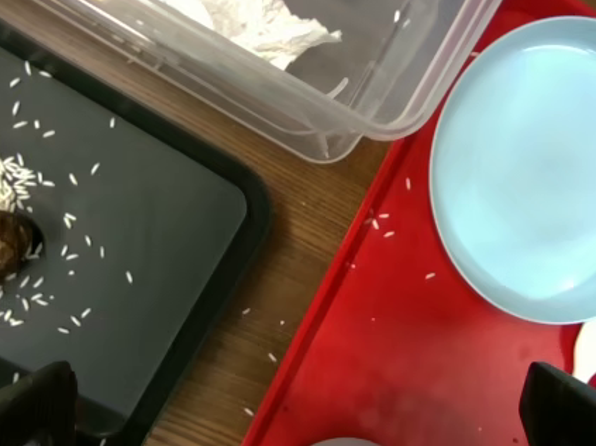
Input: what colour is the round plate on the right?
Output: light blue
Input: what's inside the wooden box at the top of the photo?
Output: it's clear plastic, with crumpled white tissue inside
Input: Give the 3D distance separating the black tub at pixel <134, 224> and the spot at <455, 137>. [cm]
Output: Around 19.5 centimetres.
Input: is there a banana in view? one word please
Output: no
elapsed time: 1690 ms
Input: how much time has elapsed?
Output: the elapsed time is 1690 ms.
